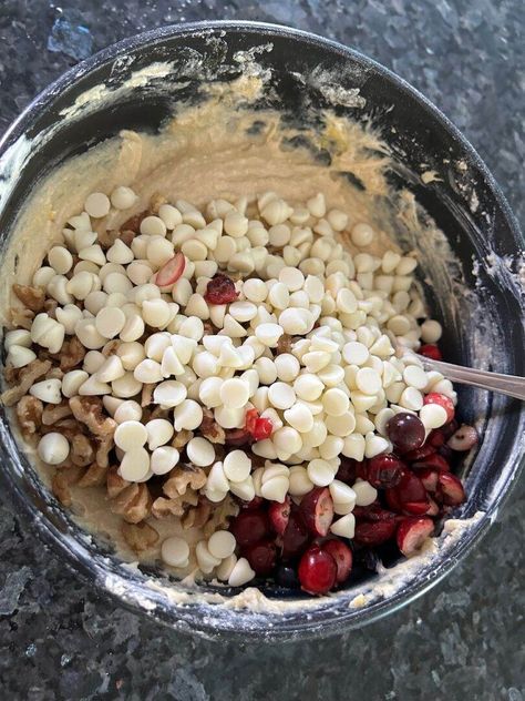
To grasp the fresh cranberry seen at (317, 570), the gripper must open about 1.6 centimetres.
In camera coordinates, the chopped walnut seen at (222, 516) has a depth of 43.1 centimetres.
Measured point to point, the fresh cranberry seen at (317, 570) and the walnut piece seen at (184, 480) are 5.2 centimetres apart.
